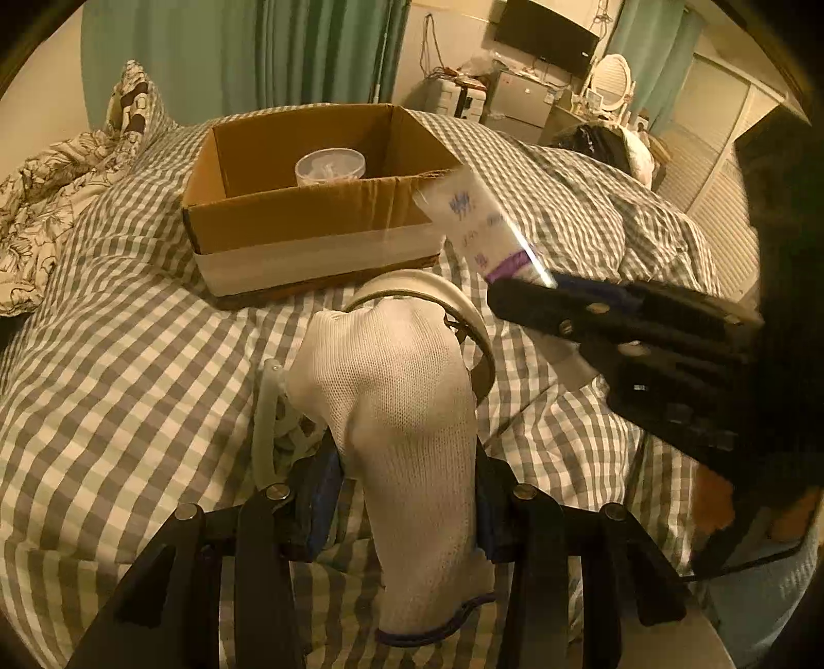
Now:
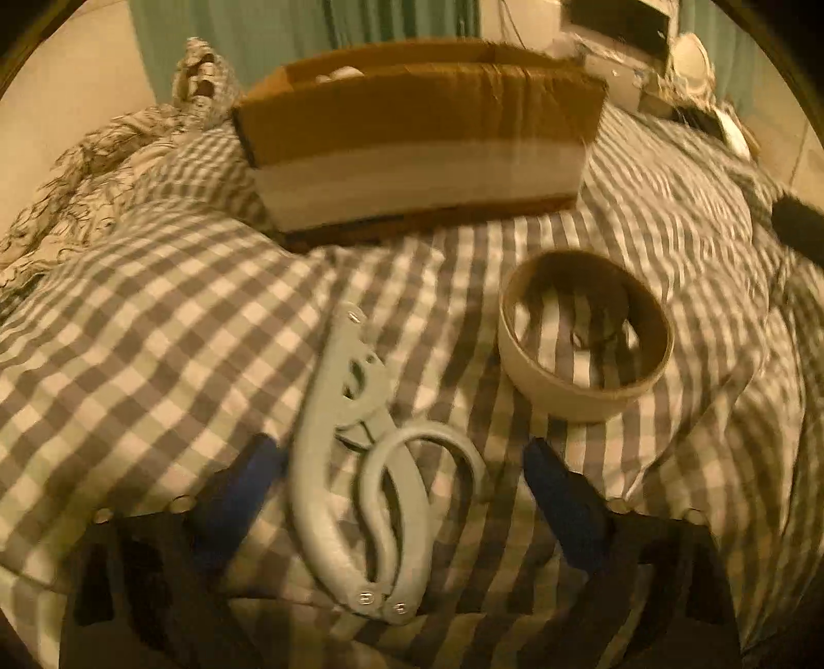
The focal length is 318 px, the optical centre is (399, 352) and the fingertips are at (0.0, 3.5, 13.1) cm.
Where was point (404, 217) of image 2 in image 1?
[303, 282]
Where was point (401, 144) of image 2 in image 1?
[302, 238]
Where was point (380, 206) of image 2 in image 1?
[288, 278]
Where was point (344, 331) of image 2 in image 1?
[269, 378]
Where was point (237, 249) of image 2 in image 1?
[191, 319]
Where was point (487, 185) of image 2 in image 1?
[365, 259]
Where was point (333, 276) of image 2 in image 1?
[256, 334]
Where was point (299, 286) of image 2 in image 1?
[236, 346]
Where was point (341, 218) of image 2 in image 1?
[259, 287]
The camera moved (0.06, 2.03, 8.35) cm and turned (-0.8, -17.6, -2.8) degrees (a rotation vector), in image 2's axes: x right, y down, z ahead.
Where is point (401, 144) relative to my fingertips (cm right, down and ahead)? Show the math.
Match in image 1: (302, 238)
Lens distortion: too large to triangulate
Depth by eye ≈ 13.8 cm
Right of the camera ≈ 0.1 cm
Down from the camera ≈ -10.7 cm
Offset = (right, down, depth) − fingertips = (0.1, -10.7, 13.8) − (0.0, 3.5, 13.1) = (0.1, -14.2, 0.7) cm
Is that point where the fingertips would close? no
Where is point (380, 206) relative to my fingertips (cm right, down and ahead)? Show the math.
Match in image 1: (288, 278)
Lens distortion: too large to triangulate
Depth by eye ≈ 17.2 cm
Right of the camera ≈ -1.1 cm
Down from the camera ≈ -8.6 cm
Offset = (right, down, depth) − fingertips = (-1.1, -8.6, 17.2) − (0.0, 3.5, 13.1) = (-1.1, -12.1, 4.1) cm
Is that point where the fingertips would close? no
